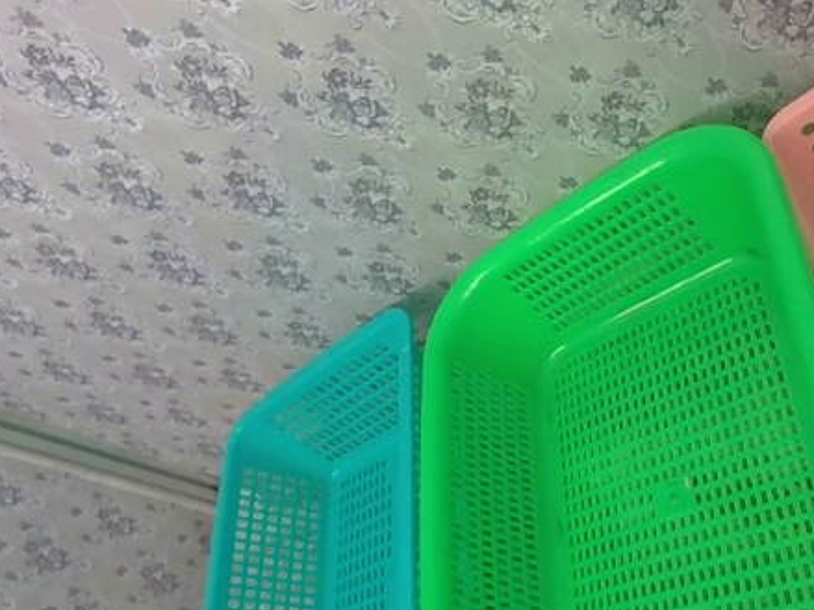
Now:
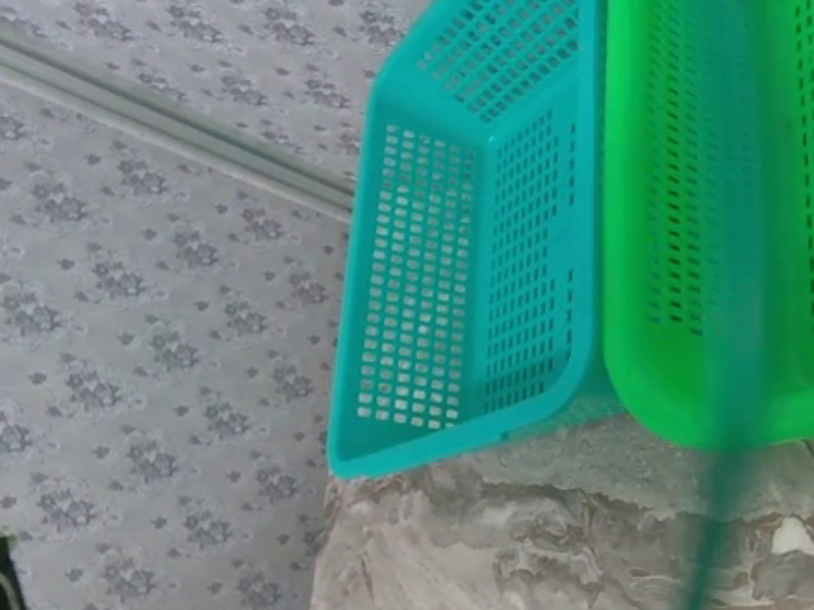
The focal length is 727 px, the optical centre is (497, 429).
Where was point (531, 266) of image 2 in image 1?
[370, 599]
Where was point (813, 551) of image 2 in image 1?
out of view
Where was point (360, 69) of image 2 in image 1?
[218, 403]
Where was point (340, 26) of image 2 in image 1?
[202, 378]
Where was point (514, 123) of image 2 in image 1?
[354, 464]
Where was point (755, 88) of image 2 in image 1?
[534, 498]
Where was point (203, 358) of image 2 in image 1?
out of view
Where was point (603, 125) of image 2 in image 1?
[419, 548]
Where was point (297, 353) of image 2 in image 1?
out of view
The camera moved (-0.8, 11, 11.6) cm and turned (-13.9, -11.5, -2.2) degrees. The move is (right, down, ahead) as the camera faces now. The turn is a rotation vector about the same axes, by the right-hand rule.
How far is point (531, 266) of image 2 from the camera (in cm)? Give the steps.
Same point in image 1: (370, 599)
Lens distortion: small
Corrected for the turn = (370, 599) rotated by (13.9, 11.5, 2.2) degrees = (516, 416)
Disparity in y = 416 - 266 = 150 px
Pixels from centre = 416 - 429 = -13 px
Depth = (focal length · move down - pixels from centre · move ahead) / disparity = (727 · 11 - (-13) · 11.6) / 150 = (7997 - (-150.8)) / 150 = 8147.8 / 150 = 54.3 cm
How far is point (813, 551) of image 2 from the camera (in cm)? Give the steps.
Same point in image 1: out of view, so can't triangulate
Depth by eye ≈ 32.7 cm
